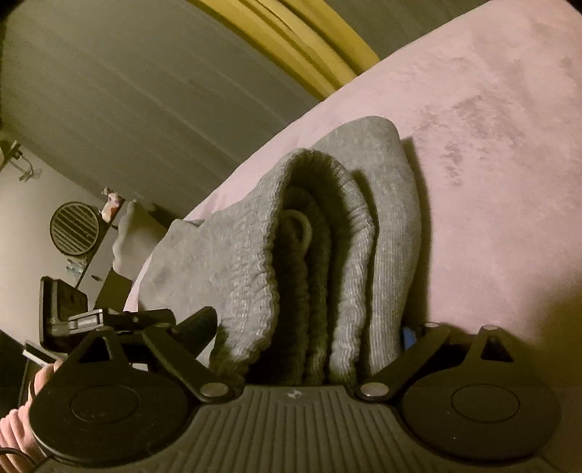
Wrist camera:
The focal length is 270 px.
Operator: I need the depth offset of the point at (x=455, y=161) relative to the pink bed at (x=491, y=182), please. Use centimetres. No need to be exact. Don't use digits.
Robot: Three centimetres.
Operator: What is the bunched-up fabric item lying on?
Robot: A pink, cloth-covered surface
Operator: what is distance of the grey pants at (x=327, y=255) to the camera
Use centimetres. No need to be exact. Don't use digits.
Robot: Fourteen centimetres.
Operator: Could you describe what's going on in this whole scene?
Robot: A folded and bunched grey cloth item lies on a pink fabric surface, with the black fingers of a gripper at the bottom of the view. Behind it are a yellow strip and a plain greyish area. On the left are a round object that looks like a fan, a dark device and part of a hand.
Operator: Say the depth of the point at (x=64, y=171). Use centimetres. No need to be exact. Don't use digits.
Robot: One hundred fifty centimetres.
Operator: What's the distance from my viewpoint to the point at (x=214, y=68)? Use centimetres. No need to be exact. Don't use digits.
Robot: Ninety-three centimetres.
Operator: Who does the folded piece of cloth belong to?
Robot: The photo can't tell me who owns it.
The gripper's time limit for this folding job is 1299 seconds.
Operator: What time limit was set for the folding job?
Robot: The time limit is 1299 seconds.
